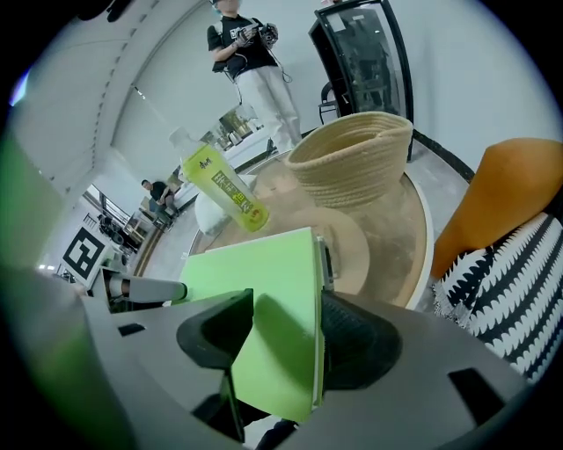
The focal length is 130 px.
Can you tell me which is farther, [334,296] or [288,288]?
[288,288]

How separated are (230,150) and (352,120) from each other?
228.4 cm

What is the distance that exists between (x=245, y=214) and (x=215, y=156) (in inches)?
4.24

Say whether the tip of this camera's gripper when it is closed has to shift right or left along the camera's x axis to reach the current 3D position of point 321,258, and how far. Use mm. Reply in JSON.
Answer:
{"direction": "right", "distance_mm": 45}

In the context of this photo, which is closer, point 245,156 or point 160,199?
point 245,156

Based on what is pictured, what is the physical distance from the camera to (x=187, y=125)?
1.696 meters

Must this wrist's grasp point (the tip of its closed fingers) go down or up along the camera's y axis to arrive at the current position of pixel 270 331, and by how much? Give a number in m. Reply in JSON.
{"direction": "down", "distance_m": 0.034}

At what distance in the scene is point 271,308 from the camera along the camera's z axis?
0.100 m

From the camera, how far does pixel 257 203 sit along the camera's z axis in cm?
24.0

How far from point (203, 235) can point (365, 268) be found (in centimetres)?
47.3

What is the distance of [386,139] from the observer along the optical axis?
118mm

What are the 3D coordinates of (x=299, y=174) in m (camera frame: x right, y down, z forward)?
(0.024, -0.076, 0.187)

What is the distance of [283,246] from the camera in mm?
127

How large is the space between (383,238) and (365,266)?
0.053 m

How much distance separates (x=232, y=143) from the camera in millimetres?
1997

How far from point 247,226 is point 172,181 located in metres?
3.609

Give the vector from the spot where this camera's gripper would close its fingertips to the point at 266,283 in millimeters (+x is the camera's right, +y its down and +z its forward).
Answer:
(-8, -2, 5)

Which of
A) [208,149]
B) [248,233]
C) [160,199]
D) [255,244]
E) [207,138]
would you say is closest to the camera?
[255,244]

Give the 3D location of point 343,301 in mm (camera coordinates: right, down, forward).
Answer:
(35, 44, 66)

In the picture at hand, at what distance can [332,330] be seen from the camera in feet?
0.223

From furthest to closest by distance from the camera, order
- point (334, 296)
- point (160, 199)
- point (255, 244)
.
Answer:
point (160, 199) → point (255, 244) → point (334, 296)

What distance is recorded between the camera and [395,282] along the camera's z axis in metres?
0.124

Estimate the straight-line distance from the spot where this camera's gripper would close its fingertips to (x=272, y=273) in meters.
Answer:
0.013

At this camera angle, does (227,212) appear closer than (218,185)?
No

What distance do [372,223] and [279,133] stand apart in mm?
1111

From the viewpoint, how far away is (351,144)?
9.09 inches

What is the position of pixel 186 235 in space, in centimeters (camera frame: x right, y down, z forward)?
(-155.6, 16.3, 184.4)
